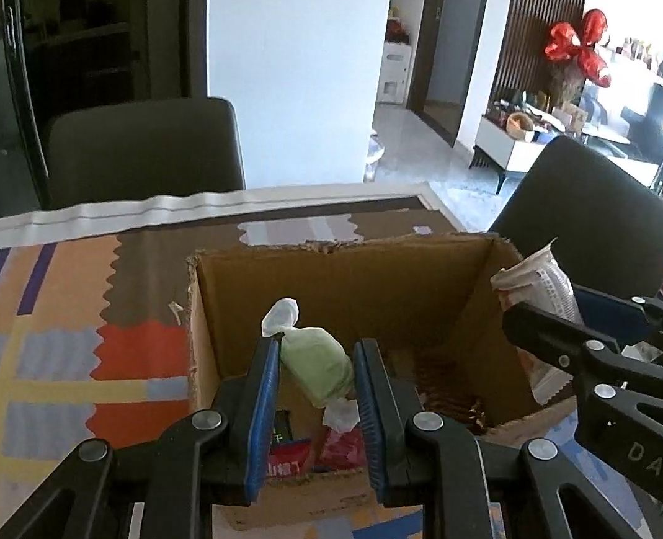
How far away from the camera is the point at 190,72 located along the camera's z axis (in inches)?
41.36

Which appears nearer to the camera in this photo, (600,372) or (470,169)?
(600,372)

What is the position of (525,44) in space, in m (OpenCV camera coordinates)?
(1.271, -1.426, 1.919)

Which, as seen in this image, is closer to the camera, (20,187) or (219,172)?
(219,172)

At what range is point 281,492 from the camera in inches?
5.67

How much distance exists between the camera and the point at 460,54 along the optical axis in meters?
2.79

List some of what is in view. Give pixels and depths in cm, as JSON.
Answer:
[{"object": "open cardboard box", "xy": [470, 294], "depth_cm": 32.0}, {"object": "white packet", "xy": [538, 278], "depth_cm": 13.9}, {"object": "pale green wrapped snack", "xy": [318, 365], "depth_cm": 11.4}]

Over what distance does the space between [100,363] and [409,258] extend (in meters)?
0.30

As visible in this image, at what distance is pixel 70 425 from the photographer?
0.864 ft

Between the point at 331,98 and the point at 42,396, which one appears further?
the point at 331,98

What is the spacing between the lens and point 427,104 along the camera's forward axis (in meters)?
3.34

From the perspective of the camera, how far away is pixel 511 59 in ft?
6.51

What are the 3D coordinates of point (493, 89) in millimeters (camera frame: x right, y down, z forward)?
(1067, -1154, 2124)

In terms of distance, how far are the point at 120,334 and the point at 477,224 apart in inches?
75.80

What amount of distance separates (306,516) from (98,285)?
1.136 feet

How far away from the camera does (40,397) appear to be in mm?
273

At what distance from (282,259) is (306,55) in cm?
111.8

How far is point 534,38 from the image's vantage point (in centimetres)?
188.5
